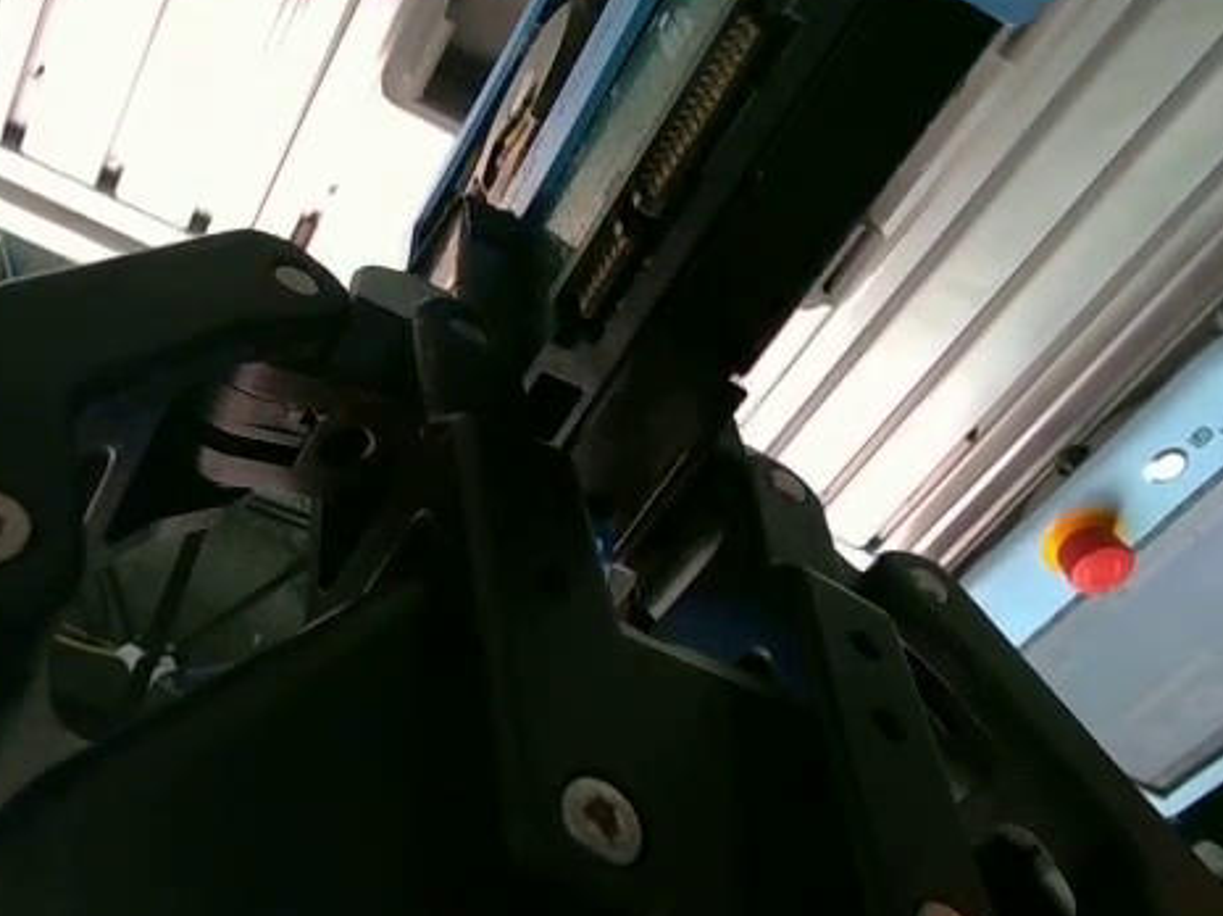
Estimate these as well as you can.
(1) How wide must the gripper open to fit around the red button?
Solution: 31 millimetres
